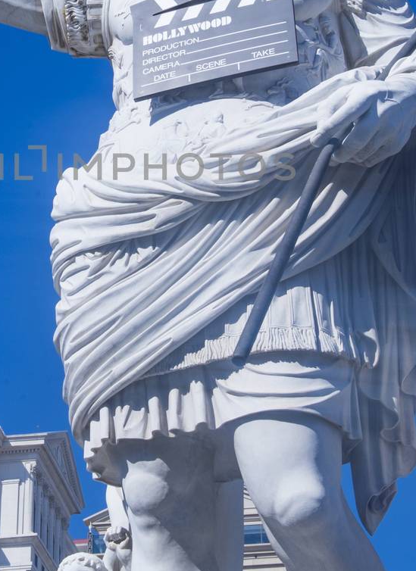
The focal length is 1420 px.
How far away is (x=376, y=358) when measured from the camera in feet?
15.0

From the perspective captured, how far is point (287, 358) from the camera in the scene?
436cm

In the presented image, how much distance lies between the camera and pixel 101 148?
16.6 ft

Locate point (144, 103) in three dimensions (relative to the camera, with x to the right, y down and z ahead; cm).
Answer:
(-22, -65, 503)

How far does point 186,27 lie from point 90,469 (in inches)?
60.8

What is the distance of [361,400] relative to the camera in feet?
15.0

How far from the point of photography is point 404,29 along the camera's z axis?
5.13 m

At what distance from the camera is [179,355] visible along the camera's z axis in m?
4.46

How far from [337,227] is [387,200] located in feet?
1.20

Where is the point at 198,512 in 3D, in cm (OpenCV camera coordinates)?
(-3, 72, 462)

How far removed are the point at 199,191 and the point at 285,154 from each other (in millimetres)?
298

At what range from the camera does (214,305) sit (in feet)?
14.5

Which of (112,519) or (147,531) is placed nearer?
(147,531)

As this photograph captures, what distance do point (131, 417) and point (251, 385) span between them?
0.42m

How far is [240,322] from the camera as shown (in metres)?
4.44

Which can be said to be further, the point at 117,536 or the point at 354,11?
the point at 117,536

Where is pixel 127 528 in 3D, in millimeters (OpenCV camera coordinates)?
(-359, 1076, 6430)

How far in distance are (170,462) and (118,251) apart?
70cm

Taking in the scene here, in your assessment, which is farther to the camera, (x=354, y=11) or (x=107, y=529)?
(x=107, y=529)

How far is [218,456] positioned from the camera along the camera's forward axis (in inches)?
182

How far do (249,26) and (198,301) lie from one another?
1.01 m
